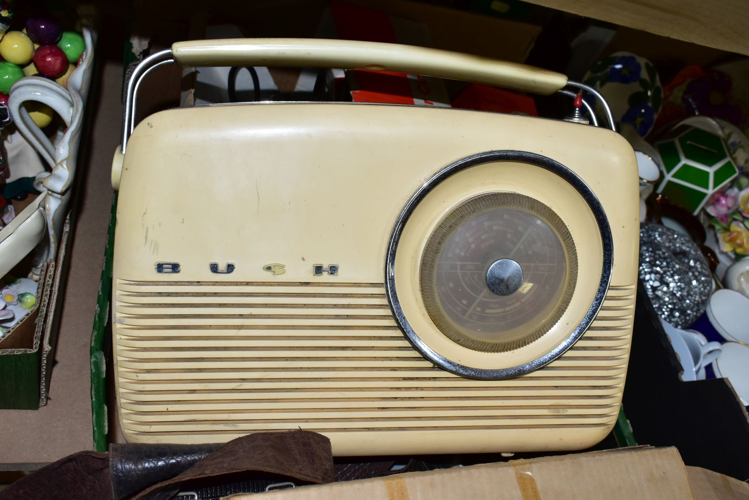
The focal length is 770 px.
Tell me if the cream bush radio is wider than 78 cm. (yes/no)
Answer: no
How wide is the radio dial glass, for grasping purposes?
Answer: 10.2 cm
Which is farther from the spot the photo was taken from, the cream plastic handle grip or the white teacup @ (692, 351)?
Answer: the white teacup
